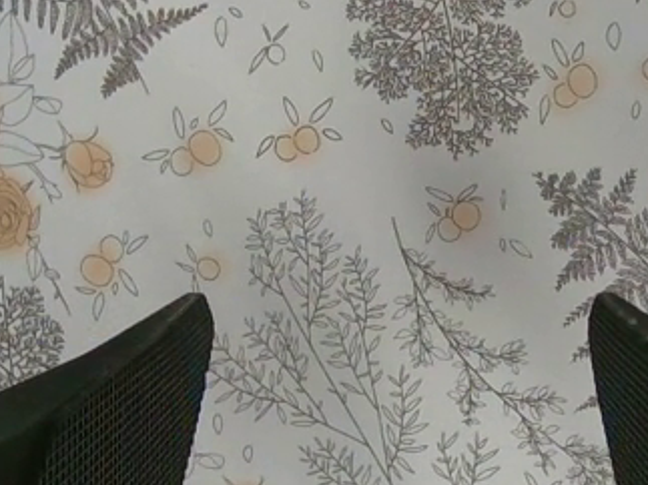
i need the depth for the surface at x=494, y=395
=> It's about 274 mm away.
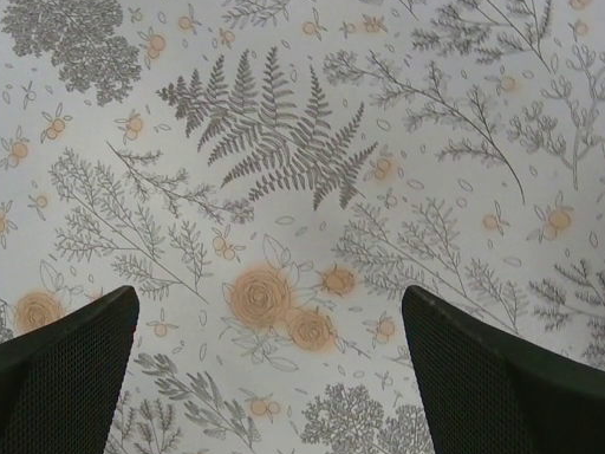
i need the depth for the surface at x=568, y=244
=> It's about 307 mm away.
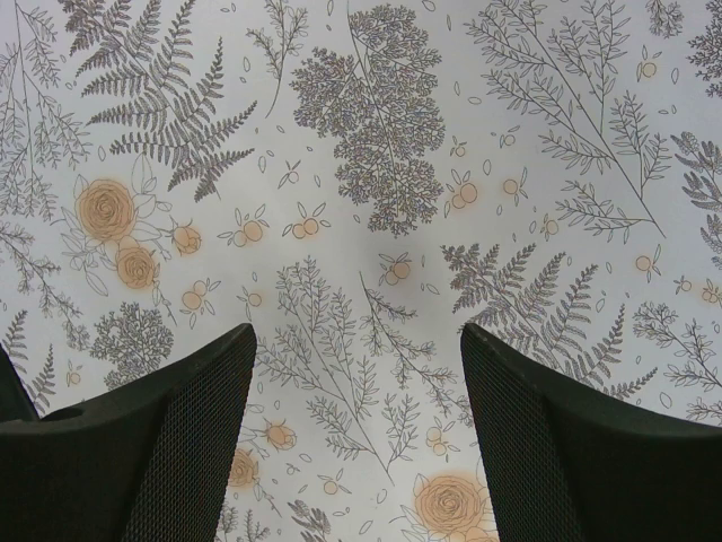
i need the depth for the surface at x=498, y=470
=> It's about 111 mm away.
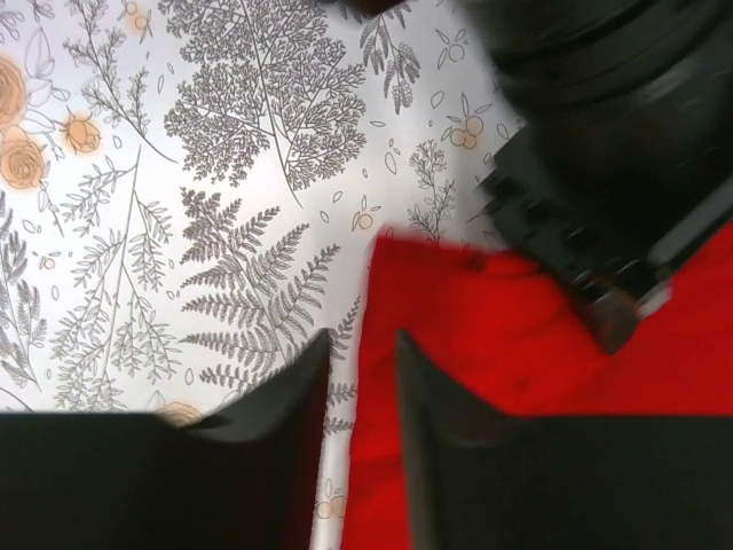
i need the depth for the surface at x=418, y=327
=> It's about 227 mm away.
